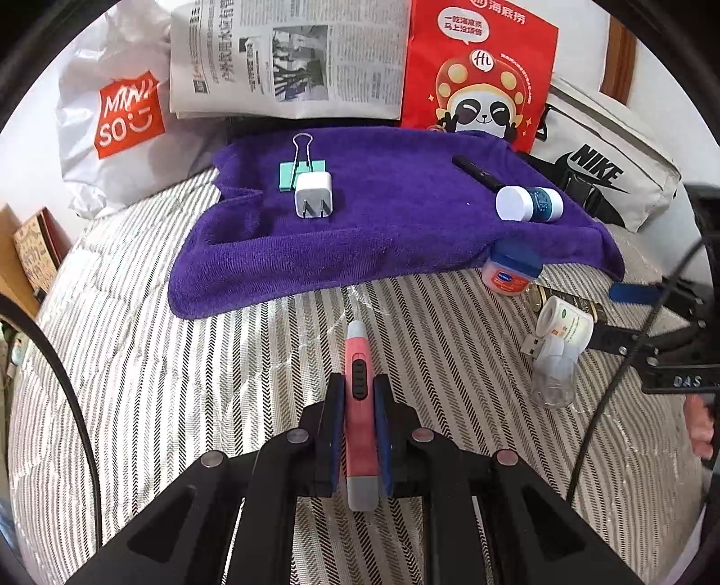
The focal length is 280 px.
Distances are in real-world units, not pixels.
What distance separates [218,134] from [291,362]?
0.302m

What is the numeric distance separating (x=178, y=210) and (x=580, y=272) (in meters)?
0.387

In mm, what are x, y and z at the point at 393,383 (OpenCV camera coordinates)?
(19, 34, 129)

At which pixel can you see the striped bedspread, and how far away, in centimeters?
[225,360], 13.1 centimeters

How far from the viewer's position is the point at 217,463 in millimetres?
64

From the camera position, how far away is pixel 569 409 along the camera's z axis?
0.384 feet

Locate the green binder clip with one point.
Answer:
(294,170)

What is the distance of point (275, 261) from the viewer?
0.440 feet

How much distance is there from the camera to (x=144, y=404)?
111 mm

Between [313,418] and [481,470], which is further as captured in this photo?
[313,418]

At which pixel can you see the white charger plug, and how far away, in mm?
(313,195), 185 mm

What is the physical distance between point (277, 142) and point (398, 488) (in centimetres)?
31.0

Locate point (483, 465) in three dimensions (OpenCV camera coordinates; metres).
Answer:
(0.038, 0.045, 0.067)

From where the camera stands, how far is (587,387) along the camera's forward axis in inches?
4.89

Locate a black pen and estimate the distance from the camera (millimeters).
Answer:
(477, 170), 260 millimeters

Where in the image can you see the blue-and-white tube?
(528,203)

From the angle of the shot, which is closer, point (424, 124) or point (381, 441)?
point (381, 441)

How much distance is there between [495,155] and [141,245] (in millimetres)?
414

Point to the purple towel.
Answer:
(387, 225)

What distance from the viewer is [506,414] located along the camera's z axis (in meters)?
0.118

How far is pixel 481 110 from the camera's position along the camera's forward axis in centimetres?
26.4

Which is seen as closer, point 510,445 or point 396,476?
point 396,476

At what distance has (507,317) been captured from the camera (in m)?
0.156
